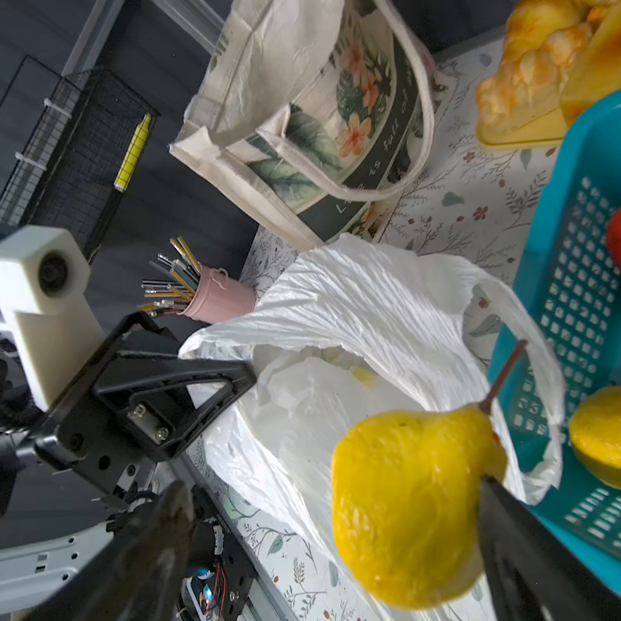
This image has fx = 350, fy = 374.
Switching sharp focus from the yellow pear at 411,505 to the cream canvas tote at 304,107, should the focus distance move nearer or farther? farther
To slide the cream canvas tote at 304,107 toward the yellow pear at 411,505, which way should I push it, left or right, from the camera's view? right
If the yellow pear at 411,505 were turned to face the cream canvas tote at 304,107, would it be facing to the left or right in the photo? left
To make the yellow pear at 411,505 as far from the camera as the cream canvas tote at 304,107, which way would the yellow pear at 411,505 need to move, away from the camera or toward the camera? away from the camera
